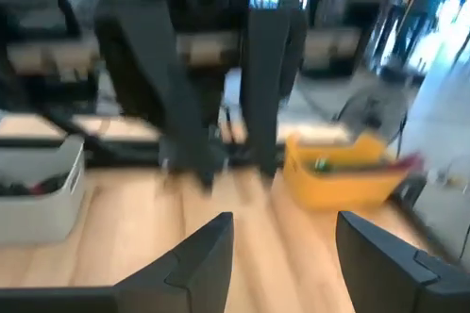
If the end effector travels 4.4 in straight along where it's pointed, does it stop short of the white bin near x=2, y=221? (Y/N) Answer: Y.
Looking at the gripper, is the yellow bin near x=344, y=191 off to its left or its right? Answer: right
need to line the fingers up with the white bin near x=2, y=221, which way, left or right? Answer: left
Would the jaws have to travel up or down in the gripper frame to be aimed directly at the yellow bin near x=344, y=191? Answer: down
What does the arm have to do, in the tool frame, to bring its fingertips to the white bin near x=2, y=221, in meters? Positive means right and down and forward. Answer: (-0.305, 0.120, 0.208)
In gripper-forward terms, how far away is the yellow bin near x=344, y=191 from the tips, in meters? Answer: 0.369
